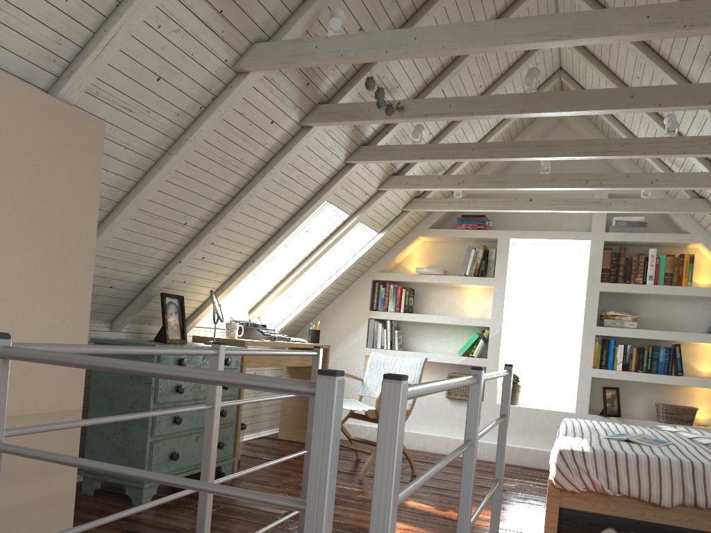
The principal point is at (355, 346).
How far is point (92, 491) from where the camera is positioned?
2967 millimetres

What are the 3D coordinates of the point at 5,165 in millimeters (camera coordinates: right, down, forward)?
(-1017, -524, 1772)

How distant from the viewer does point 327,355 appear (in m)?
4.86

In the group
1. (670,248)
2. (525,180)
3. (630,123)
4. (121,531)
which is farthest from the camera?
(670,248)

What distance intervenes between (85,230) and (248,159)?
1052 mm

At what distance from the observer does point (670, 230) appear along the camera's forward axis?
15.2 ft

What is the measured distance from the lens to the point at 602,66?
3.63m

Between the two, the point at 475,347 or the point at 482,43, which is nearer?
the point at 482,43

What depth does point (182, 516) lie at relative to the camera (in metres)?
2.77

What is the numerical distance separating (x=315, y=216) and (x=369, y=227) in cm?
66

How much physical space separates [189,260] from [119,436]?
3.22 ft

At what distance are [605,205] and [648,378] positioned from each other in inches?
52.3

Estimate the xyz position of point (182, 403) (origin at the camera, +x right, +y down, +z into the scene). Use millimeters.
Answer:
(-875, 292, 3084)

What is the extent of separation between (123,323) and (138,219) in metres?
0.80

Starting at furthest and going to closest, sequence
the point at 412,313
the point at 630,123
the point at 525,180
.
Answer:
the point at 412,313 > the point at 630,123 > the point at 525,180

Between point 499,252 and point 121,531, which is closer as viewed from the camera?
point 121,531

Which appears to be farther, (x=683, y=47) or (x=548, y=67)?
(x=548, y=67)

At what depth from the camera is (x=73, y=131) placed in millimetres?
1992

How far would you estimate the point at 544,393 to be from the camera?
5.04m

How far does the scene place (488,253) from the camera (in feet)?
16.3

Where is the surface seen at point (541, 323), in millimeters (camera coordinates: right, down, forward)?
(1555, -191, 5113)

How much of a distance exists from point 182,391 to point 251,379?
223 centimetres

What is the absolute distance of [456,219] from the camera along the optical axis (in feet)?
17.1
